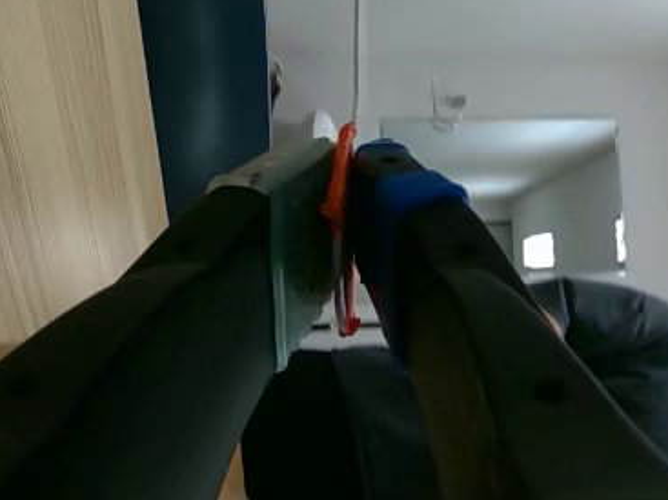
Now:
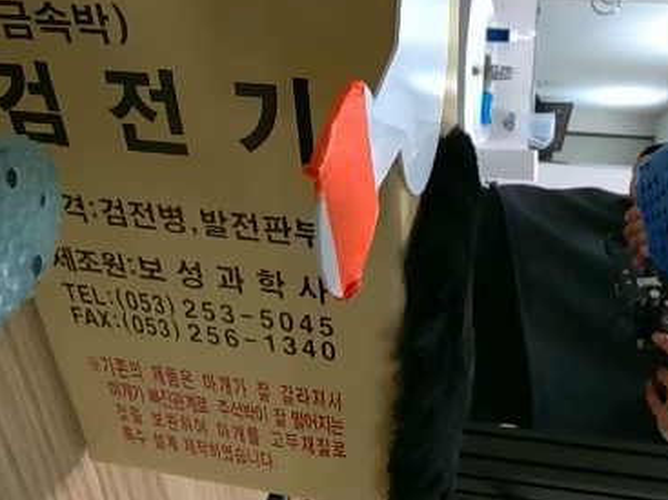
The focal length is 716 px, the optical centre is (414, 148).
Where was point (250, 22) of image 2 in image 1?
out of view
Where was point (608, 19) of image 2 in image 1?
[449, 132]
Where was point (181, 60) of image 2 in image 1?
out of view
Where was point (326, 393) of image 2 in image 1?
out of view
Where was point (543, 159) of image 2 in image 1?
hidden
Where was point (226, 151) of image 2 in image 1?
out of view
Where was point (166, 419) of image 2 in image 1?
out of view
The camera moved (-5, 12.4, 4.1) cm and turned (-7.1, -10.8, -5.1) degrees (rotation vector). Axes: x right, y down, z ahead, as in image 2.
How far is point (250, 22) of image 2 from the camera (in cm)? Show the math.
In image 1: out of view, so can't triangulate
Depth: about 13.4 cm
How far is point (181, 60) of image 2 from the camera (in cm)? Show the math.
In image 1: out of view, so can't triangulate
Depth: about 14.1 cm
